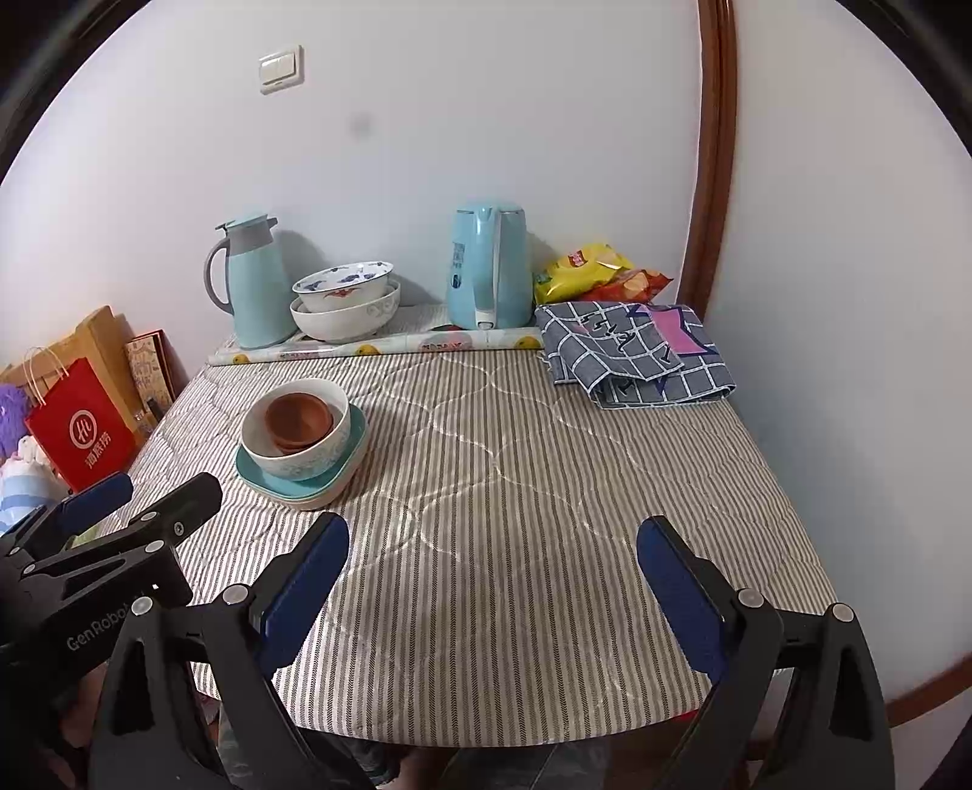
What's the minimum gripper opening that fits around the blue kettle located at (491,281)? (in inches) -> Approximately 4.9 in.
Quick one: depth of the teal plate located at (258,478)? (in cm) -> Approximately 34.5 cm.
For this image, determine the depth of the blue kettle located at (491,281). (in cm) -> Approximately 49.0 cm.
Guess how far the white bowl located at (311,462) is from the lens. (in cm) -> Approximately 31.7 cm.
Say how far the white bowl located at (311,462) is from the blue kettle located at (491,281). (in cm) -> Approximately 32.9 cm.
